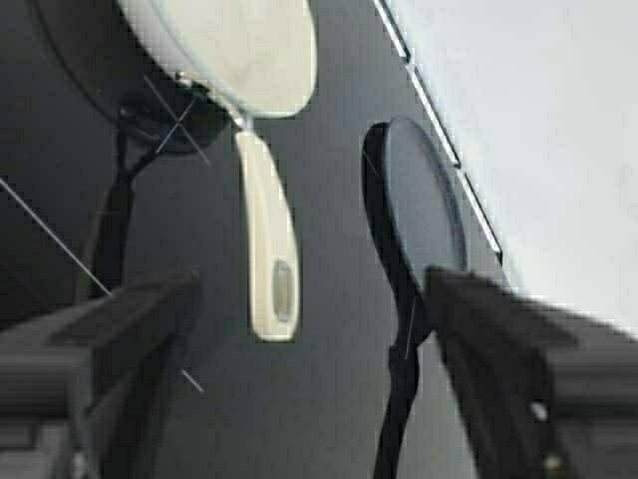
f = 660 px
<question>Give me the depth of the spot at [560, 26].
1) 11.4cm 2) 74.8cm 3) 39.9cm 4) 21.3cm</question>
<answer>2</answer>
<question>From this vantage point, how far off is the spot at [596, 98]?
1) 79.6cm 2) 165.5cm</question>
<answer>1</answer>
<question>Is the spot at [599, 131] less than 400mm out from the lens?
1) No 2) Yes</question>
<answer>1</answer>
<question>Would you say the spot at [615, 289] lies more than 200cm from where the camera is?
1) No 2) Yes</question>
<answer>1</answer>
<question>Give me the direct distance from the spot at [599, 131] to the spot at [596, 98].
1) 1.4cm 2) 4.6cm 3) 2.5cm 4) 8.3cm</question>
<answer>2</answer>
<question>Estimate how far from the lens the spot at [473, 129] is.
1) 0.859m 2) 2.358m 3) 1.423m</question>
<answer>1</answer>
